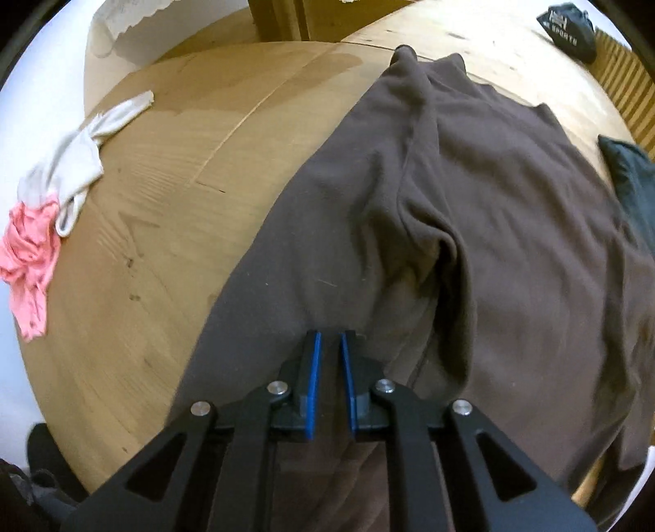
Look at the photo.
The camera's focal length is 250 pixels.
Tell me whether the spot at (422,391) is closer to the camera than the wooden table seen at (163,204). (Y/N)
Y

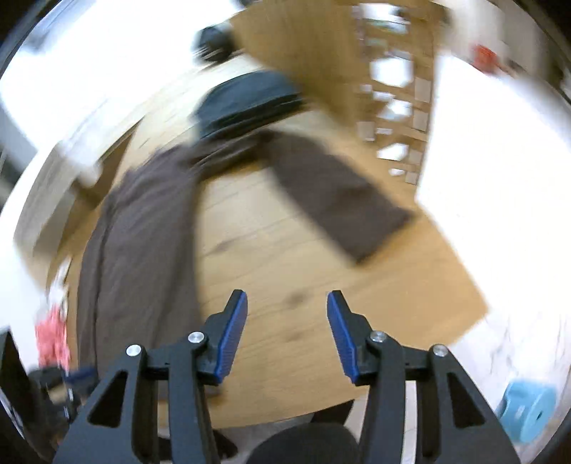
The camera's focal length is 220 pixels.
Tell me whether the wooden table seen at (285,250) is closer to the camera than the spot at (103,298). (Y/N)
Y

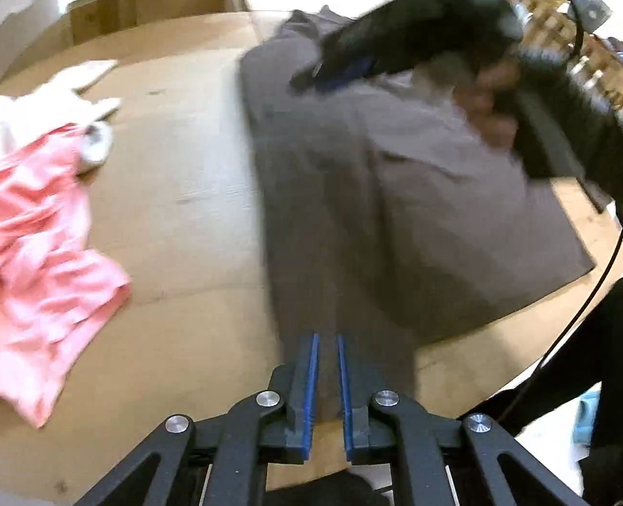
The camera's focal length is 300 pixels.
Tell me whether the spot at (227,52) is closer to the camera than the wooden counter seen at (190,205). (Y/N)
N

